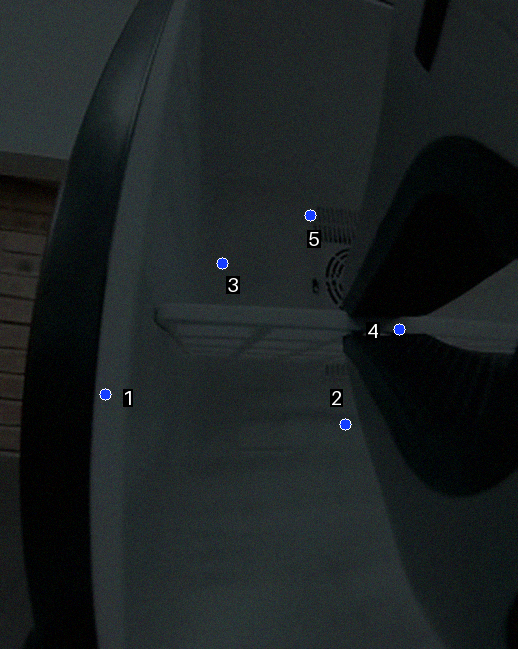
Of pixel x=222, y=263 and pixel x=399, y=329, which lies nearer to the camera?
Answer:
Pixel x=399, y=329.
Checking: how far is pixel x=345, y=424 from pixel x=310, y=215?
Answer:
Approx. 233 mm.
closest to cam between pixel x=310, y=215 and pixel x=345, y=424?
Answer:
Pixel x=345, y=424.
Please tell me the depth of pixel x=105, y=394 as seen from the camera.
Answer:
Approx. 60 mm.
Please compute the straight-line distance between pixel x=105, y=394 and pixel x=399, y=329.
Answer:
Approx. 111 mm.
